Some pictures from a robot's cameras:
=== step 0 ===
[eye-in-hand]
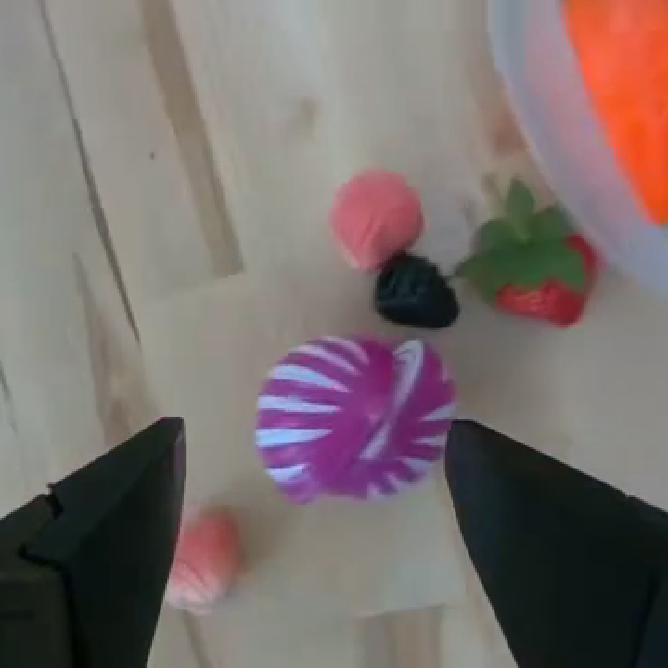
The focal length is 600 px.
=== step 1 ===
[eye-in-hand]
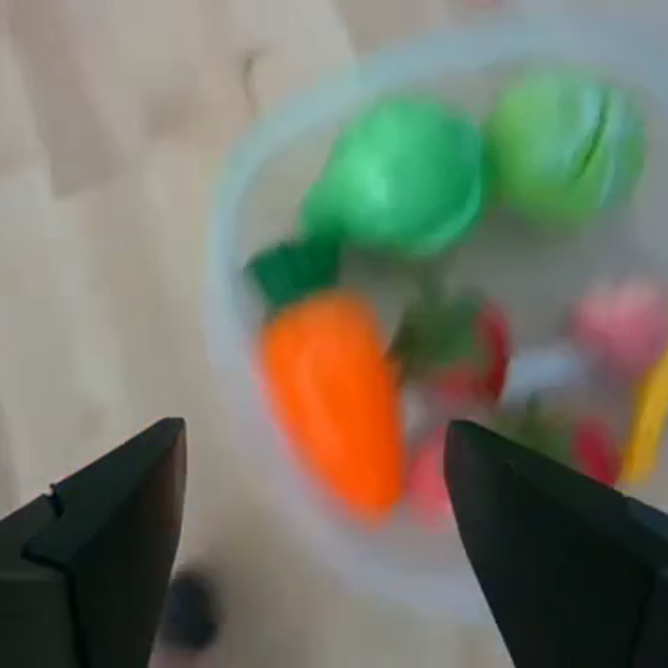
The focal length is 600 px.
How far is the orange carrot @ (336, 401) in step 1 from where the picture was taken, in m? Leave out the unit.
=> 0.176
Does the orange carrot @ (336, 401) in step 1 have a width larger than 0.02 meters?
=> Yes.
